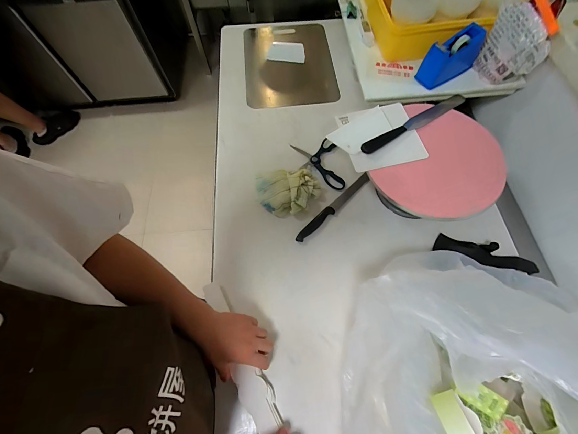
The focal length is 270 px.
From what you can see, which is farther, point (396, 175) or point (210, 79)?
point (210, 79)

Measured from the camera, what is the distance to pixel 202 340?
0.452 meters

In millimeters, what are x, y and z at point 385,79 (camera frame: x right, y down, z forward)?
(238, -340, 666)

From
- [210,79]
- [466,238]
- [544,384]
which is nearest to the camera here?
[544,384]

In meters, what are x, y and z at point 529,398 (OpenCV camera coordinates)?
(0.441, 0.332, 0.493)

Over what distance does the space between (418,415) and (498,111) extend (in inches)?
29.50

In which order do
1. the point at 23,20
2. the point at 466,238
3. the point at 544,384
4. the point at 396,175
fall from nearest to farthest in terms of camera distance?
the point at 544,384 < the point at 396,175 < the point at 466,238 < the point at 23,20

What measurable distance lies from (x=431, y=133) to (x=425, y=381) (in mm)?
492

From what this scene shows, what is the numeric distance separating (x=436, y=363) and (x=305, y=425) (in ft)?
0.878

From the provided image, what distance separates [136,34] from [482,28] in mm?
1798

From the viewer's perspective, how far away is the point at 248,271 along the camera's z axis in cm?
61.6

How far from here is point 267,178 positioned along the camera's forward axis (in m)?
0.682

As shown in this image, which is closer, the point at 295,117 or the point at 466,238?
the point at 466,238

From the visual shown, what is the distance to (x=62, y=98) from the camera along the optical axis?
6.108ft

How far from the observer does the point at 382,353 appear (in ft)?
1.547

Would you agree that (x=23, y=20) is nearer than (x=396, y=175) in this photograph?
No

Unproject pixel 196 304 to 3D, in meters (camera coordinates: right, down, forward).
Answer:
(-0.155, 0.147, 0.451)

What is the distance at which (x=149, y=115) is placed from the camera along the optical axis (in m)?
2.065

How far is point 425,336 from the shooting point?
46.2 cm

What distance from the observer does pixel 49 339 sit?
0.638 ft

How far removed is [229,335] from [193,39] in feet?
8.853

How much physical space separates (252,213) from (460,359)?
1.590 feet

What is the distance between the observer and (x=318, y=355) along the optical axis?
1.819 feet
